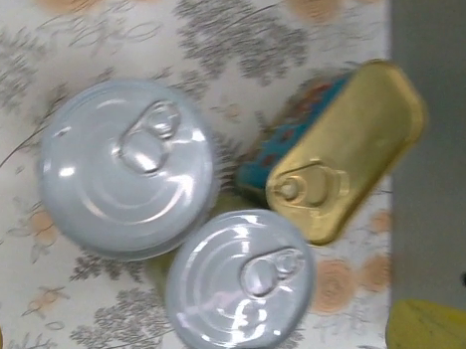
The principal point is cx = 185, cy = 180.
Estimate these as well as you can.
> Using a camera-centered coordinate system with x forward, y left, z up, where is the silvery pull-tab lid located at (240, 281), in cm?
[17.8, -2.5, -4.6]
